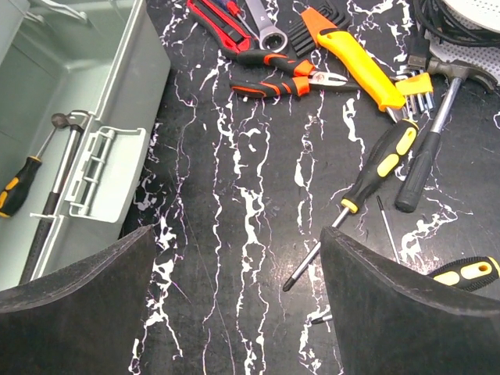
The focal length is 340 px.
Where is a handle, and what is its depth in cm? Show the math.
Pixel: (406, 202)
Opposite edges: (402, 211), (435, 132)
Size in the image = √((435 - 402)² + (211 - 132)²) = 86 px
True size ≈ 8.3 cm
Depth = focal length · true size / size in the image = 340 · 8.3 / 86 = 32.8 cm
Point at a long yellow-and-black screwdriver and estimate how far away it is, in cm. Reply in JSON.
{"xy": [392, 146], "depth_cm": 31.5}
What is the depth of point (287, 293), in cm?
32.2
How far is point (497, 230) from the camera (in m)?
0.29
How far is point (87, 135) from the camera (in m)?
0.31
